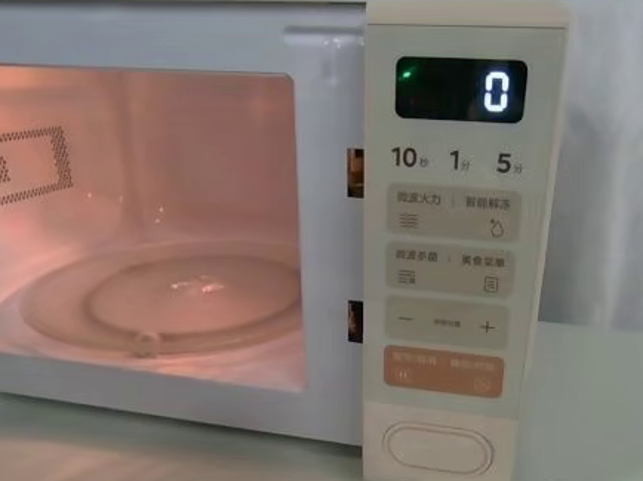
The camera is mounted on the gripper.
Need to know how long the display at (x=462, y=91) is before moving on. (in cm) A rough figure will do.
5 centimetres
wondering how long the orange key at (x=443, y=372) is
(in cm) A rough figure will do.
6 centimetres
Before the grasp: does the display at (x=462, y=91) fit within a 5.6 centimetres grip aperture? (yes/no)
yes
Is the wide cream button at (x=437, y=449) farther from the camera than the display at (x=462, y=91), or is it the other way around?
the wide cream button
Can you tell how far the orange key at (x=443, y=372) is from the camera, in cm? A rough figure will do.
29 centimetres
